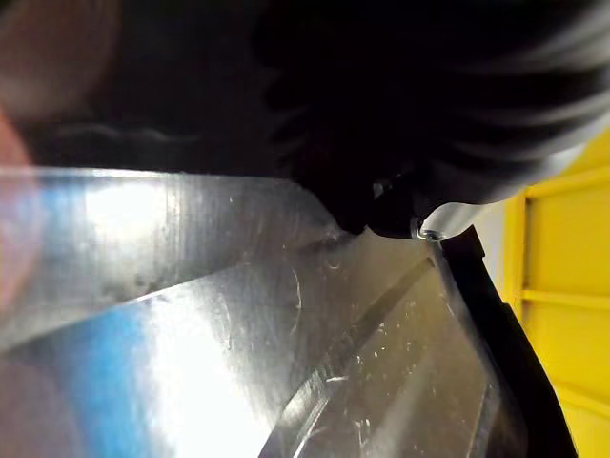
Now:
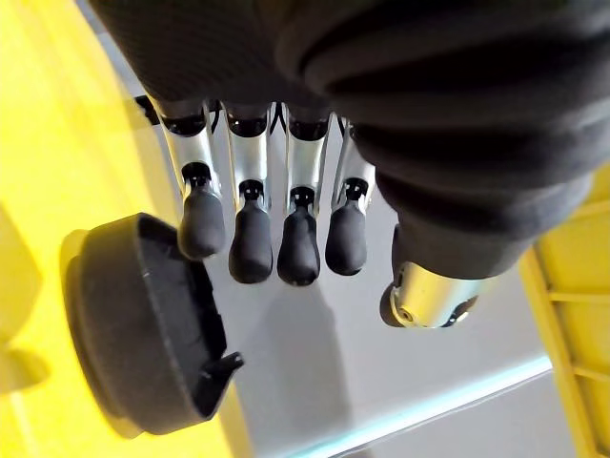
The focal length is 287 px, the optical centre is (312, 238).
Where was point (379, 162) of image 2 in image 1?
on the gripper
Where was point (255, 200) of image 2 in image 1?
moved
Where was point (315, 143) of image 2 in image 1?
moved
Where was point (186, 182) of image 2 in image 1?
moved
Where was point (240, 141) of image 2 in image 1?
moved
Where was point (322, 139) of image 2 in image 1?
moved
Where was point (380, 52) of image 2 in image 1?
on the gripper
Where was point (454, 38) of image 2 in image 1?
on the gripper
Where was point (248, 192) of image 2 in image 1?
moved
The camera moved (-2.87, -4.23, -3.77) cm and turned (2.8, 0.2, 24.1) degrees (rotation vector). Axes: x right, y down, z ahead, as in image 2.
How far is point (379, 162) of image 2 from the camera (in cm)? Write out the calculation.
Match in image 1: it moves with the camera, so can't triangulate
Estimated depth ≈ 6.5 cm
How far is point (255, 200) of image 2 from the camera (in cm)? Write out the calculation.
Match in image 1: it moved, so can't triangulate
Estimated depth ≈ 13.8 cm
